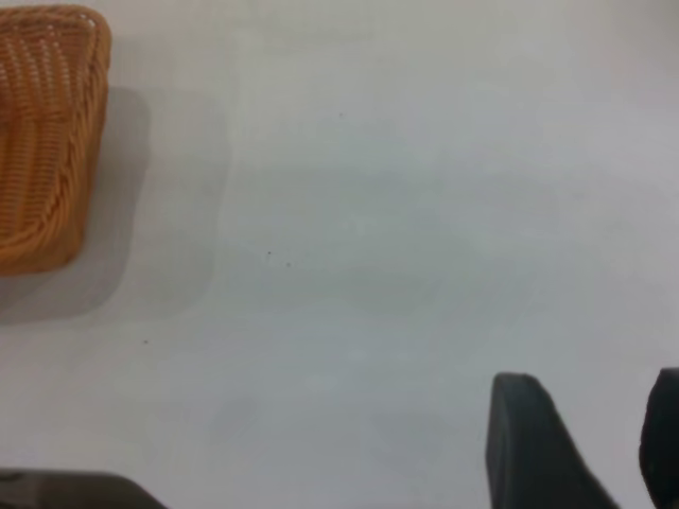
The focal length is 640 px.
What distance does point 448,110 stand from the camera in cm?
51.2

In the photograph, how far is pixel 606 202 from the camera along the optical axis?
475mm

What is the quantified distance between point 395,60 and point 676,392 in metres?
0.46

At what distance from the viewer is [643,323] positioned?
43.4 cm

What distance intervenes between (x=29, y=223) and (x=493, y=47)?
38.7 centimetres

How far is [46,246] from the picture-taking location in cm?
37.0

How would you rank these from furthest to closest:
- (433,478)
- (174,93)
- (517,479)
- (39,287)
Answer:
(174,93) > (39,287) > (433,478) > (517,479)

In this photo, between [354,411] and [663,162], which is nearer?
[354,411]

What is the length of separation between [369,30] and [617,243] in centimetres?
26.6

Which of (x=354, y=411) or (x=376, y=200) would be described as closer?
(x=354, y=411)

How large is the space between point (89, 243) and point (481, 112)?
0.31m

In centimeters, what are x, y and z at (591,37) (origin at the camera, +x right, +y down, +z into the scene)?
(21.5, -18.6, 54.3)

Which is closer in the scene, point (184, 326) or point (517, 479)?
point (517, 479)

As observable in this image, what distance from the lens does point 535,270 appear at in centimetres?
45.1

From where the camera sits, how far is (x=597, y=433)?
1.321 feet

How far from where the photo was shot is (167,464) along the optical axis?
396 millimetres

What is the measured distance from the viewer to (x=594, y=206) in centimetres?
47.3

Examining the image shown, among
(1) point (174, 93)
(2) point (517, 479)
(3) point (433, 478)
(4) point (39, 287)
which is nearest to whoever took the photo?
(2) point (517, 479)

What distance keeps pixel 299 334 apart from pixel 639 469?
223mm

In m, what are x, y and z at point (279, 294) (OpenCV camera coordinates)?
(-0.038, 0.024, 0.444)

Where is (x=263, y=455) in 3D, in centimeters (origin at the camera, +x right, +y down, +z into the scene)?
(-4.3, 12.0, 39.8)

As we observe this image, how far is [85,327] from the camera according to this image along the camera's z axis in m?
0.43

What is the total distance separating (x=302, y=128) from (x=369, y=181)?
71 mm
